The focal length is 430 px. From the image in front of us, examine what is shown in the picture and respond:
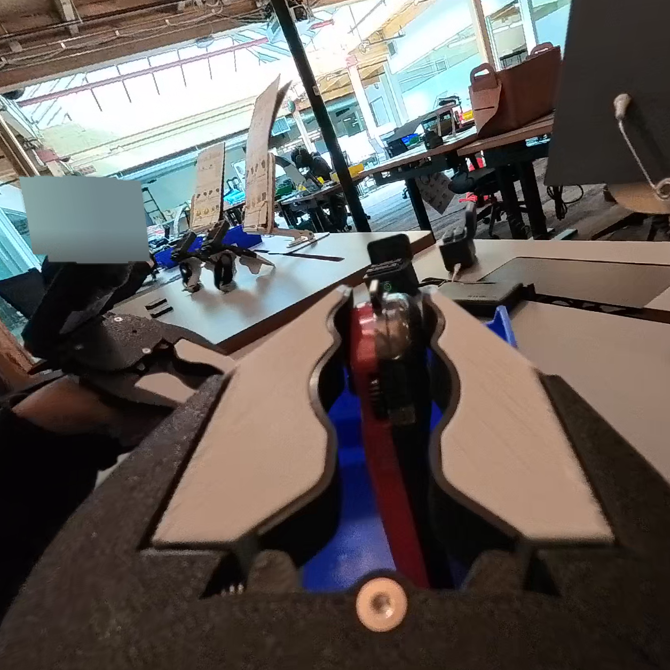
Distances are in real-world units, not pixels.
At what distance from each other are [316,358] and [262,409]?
0.019 meters

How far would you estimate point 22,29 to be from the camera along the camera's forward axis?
16.479 ft

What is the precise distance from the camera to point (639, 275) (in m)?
0.439

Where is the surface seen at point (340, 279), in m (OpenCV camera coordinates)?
(0.016, -0.110, 0.855)

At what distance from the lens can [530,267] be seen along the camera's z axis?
582mm

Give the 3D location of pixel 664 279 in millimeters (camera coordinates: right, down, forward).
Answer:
(350, -59, 411)

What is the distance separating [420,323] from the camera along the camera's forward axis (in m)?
0.124

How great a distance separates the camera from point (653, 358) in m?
0.320

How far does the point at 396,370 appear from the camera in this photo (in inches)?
4.57

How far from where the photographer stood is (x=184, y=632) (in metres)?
0.053

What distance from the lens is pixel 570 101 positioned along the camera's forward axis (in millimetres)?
335

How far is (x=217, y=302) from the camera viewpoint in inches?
43.98

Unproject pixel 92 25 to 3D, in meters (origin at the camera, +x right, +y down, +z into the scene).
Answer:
(-2.617, -3.410, 5.168)
